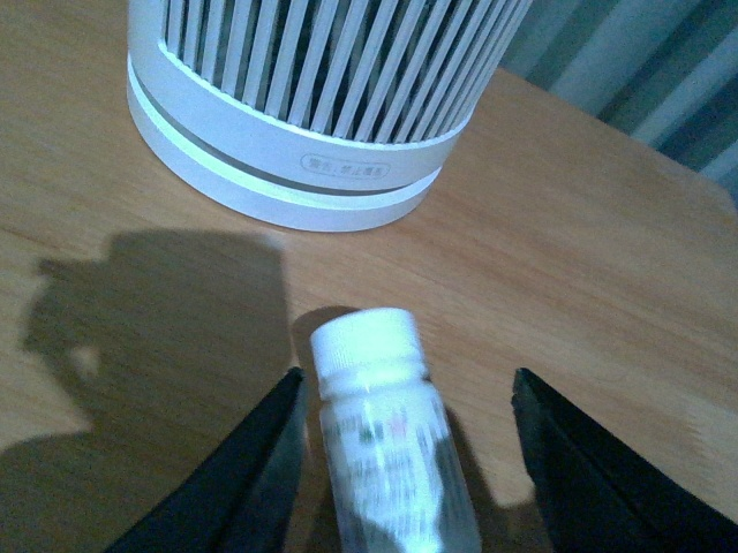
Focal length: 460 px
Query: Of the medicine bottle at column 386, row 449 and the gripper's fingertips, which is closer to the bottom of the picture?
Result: The medicine bottle at column 386, row 449.
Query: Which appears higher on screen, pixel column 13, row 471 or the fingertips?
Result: The fingertips.
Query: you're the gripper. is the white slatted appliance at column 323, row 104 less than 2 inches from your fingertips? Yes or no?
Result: No
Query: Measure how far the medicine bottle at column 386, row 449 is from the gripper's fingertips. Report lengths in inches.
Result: Approximately 0.8 inches.
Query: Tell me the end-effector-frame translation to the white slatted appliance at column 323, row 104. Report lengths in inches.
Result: Left: 0.9 inches / up: 1.8 inches / forward: 3.4 inches.
